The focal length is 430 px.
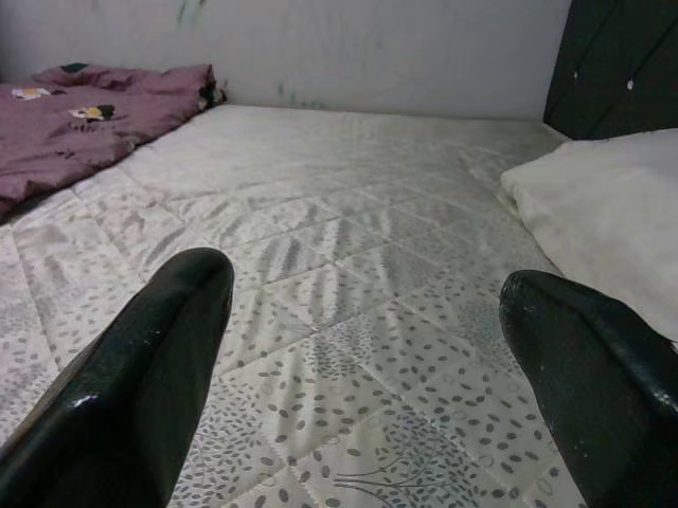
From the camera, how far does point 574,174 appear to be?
0.56 metres

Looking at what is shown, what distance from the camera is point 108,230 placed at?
58.1 centimetres

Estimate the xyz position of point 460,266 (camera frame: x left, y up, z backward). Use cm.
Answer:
(-14.8, -1.6, -53.4)

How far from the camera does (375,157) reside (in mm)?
952

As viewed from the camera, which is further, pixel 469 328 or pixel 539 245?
pixel 539 245

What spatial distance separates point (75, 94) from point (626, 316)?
1.55m

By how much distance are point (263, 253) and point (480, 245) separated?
293 millimetres

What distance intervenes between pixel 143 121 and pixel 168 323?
1143mm

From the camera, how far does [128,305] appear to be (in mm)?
74

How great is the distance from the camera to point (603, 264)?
0.44 metres

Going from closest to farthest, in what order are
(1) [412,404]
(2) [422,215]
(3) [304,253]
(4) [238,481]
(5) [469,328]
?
(4) [238,481]
(1) [412,404]
(5) [469,328]
(3) [304,253]
(2) [422,215]

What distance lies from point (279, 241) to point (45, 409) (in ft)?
1.69

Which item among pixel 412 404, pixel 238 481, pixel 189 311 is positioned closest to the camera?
pixel 189 311

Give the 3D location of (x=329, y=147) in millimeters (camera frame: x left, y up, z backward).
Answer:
(25, 247, -1007)

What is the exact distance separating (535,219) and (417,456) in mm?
425

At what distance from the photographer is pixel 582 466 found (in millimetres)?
74

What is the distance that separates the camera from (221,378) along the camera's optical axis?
1.143 ft

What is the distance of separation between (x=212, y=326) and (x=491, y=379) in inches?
12.73

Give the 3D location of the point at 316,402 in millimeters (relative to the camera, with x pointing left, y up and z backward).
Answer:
(19, -114, -329)

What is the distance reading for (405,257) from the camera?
1.787ft

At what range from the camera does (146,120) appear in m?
1.07

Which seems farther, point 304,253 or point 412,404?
point 304,253

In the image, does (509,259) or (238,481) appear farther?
(509,259)
